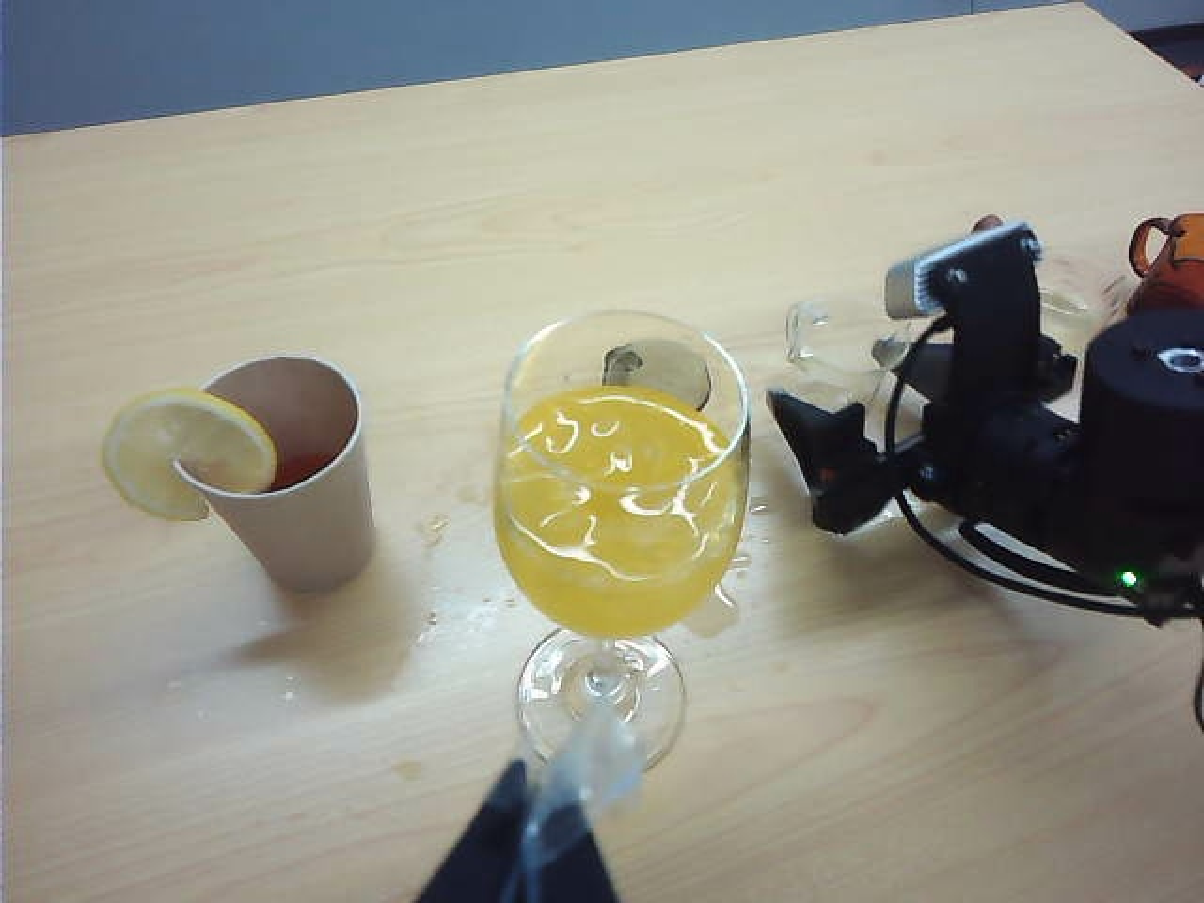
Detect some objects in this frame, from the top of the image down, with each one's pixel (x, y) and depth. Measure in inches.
1. lemon slice: [209, 435]; 13.2 in
2. wine glass: [619, 501]; 9.3 in
3. paper cup: [311, 531]; 14.1 in

